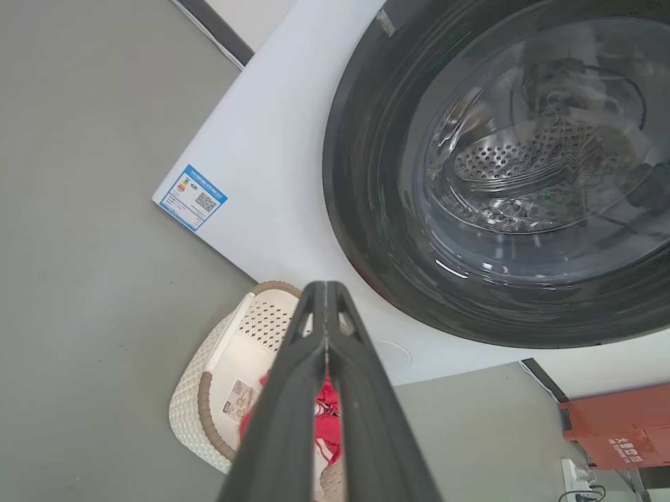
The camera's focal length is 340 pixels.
Question: I'd like to know the distance between the red box seen at x=645, y=424 and the spot at x=547, y=198.
Answer: Close to 1.260 metres.

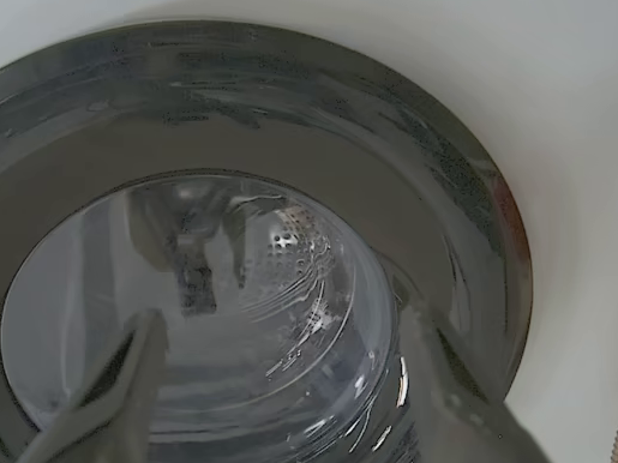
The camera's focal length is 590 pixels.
Question: I'd like to know the distance between the spot at x=247, y=227 and the spot at x=288, y=389.
Answer: Close to 0.157 metres.

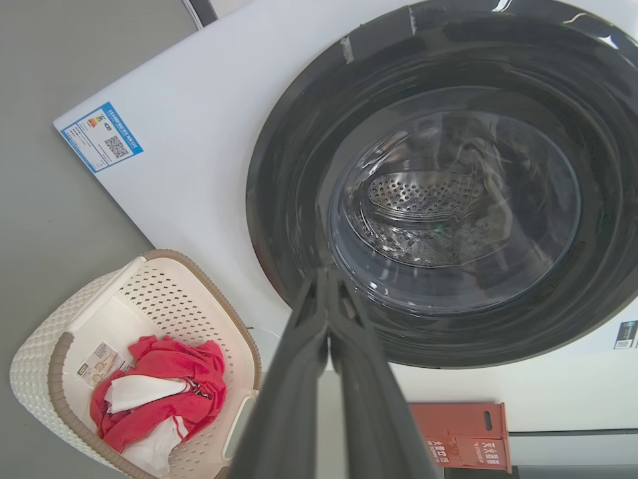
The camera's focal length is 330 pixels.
Question: I'd like to know the distance between the basket seen at x=174, y=293 and the spot at x=249, y=289.
Answer: Close to 0.118 metres.

